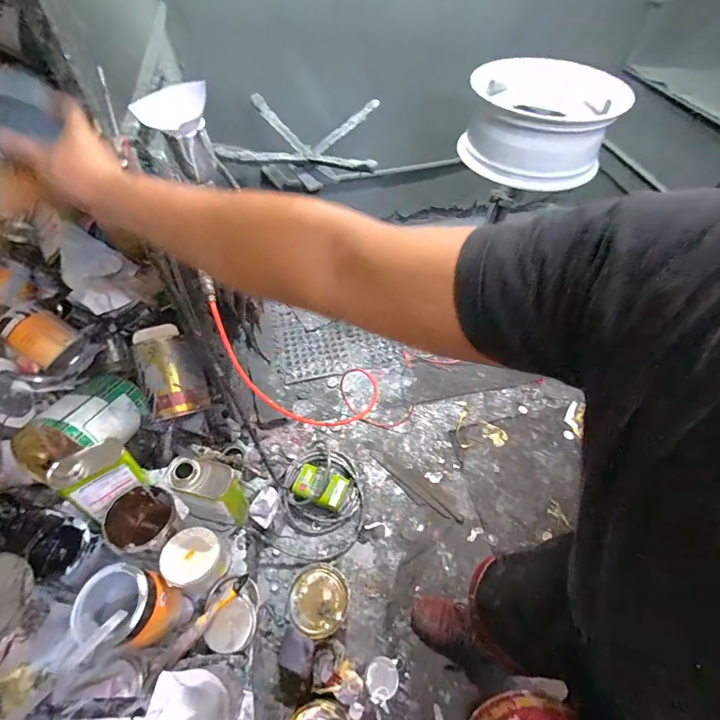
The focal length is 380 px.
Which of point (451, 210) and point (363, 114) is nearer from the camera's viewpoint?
point (363, 114)

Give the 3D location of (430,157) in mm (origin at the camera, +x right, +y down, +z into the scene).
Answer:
(407, -1164, 2191)

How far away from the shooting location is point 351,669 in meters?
1.109

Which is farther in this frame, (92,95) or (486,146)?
(486,146)

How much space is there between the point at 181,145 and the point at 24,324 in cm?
53.4

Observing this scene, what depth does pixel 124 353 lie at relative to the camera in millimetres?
984

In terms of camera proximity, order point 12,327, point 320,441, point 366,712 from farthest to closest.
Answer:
point 320,441 → point 366,712 → point 12,327

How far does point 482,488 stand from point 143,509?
1.155 metres

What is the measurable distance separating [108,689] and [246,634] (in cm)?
20.8

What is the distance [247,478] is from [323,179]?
1167 mm

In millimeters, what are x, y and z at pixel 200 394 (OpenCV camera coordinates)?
(-442, 96, 1054)

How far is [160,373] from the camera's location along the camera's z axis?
99.4 cm

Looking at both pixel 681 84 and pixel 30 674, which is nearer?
pixel 30 674

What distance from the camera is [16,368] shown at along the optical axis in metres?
0.898

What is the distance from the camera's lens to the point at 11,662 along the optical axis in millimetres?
615

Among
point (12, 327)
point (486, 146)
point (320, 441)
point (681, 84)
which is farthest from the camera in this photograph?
point (681, 84)

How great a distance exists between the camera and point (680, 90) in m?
1.922

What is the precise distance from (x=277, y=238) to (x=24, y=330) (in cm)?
85.1

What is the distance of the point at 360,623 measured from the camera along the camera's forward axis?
1.174 m

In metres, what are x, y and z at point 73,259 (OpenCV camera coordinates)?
(-0.707, -0.248, 0.937)

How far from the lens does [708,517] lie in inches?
21.85

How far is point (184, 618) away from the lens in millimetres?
680

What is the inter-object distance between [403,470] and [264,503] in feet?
1.758
